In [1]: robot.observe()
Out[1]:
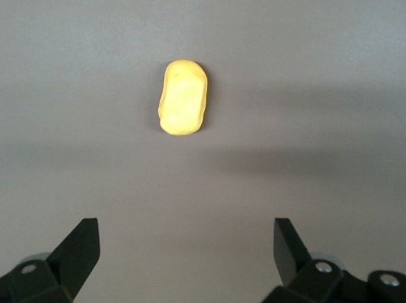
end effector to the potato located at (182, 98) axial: 7.3 in
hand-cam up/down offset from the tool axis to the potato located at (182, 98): up: 3.0 in
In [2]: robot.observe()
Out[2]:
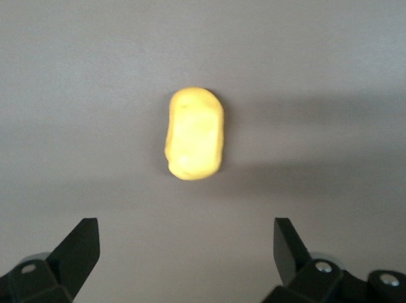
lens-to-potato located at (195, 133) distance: 10.9 in
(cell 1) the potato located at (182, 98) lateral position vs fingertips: left: 0.6 in
